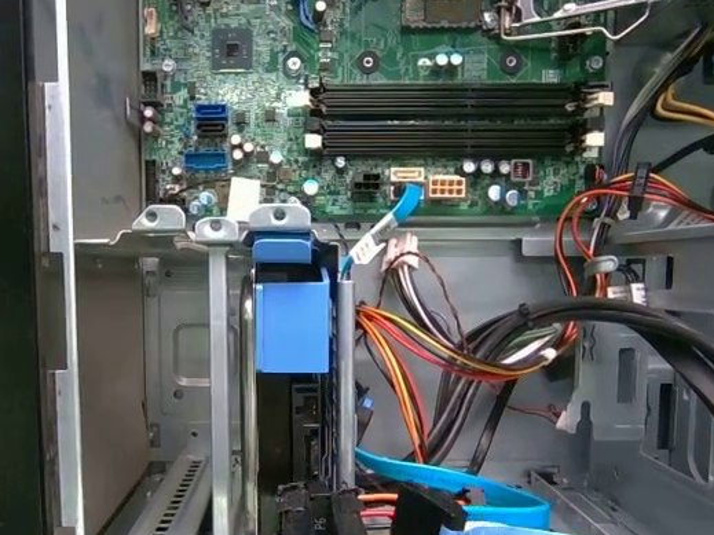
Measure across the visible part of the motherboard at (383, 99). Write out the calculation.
True span ≈ 23.4 cm
Edge pixels: (139, 99), (607, 99)
Span in the image = 607 − 139 = 468 px
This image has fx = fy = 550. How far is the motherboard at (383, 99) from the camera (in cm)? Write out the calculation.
Distance = focal length × true span ÷ span in the image = 550 × 23.4 ÷ 468 = 27.5 cm
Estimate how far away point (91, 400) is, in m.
0.213
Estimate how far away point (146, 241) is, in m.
0.175
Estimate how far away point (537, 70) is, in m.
0.283
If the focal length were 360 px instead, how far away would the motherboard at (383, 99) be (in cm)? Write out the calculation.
Distance = focal length × true span ÷ span in the image = 360 × 23.4 ÷ 468 = 18.0 cm
